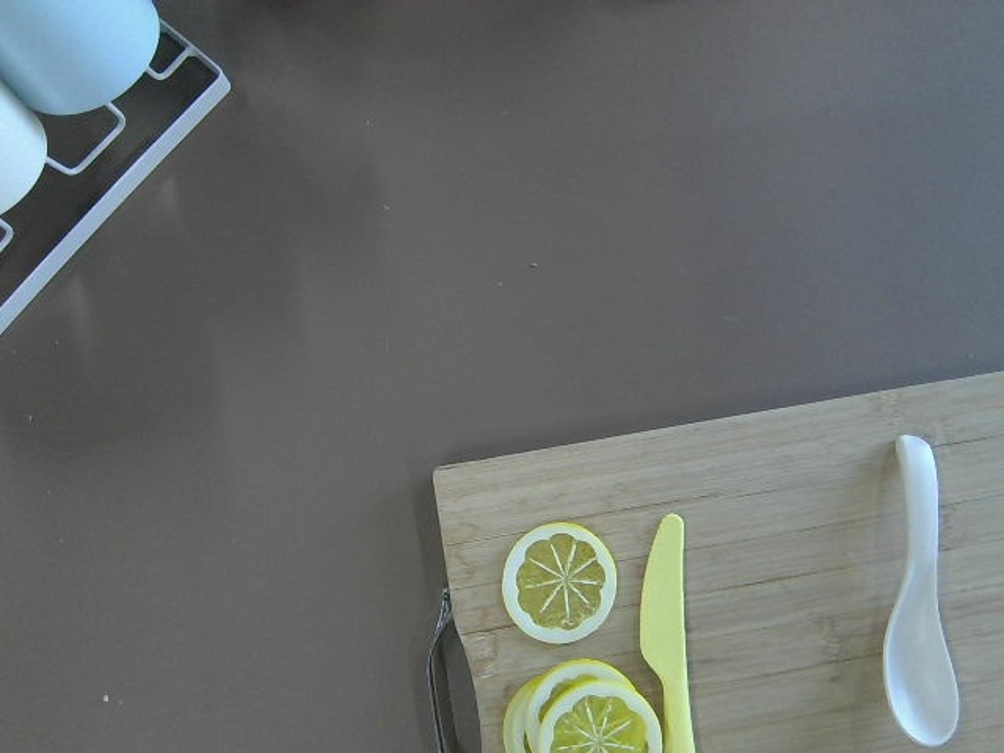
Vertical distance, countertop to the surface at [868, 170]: 0 in.
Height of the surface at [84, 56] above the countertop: 4 in.
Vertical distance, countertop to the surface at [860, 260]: 0 in.
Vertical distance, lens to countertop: 16 in.
